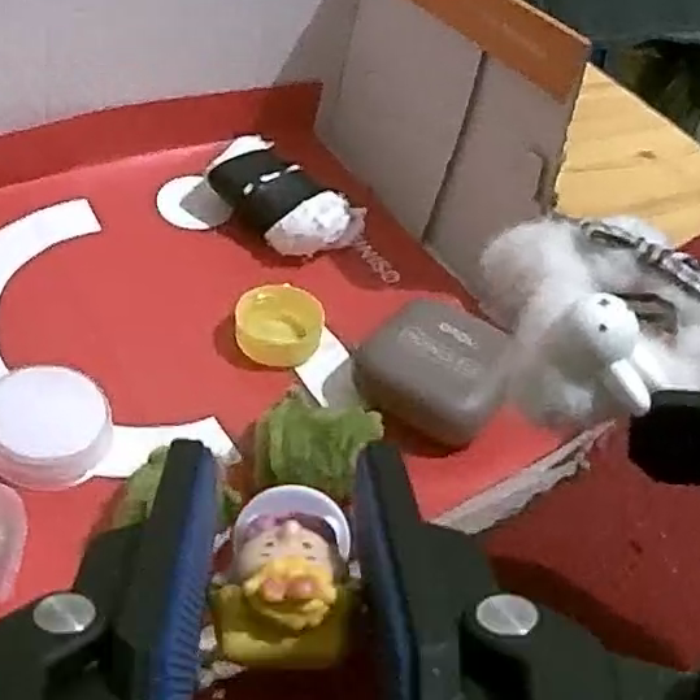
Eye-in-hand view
What would you say the width of the yellow lid at (278, 321) is?
Answer:
Close to 3 cm.
What is the true 3D distance from the white lid at (47, 426) to the fluffy white toy at (609, 314)?
Answer:
I'd say 17 cm.
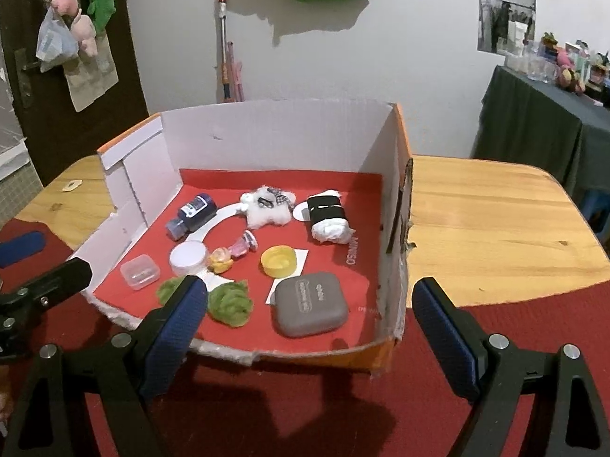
What would you say the width of the grey case at (311, 305) is?
Answer:
Close to 5 cm.
What is the true 3D distance from the grey case at (311, 305) to the white lid at (188, 257)?
Answer:
I'd say 13 cm.
